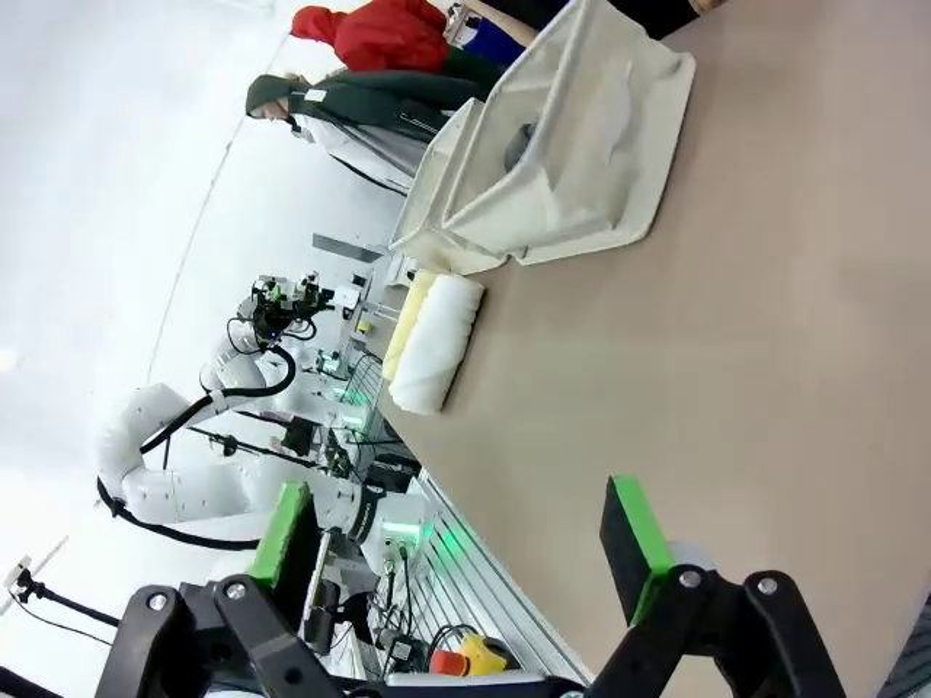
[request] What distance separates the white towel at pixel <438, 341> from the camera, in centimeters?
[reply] 74.8 cm.
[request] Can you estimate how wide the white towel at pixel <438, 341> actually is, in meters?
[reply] 0.082 m.
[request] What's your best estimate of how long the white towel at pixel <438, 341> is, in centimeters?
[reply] 20.5 cm.
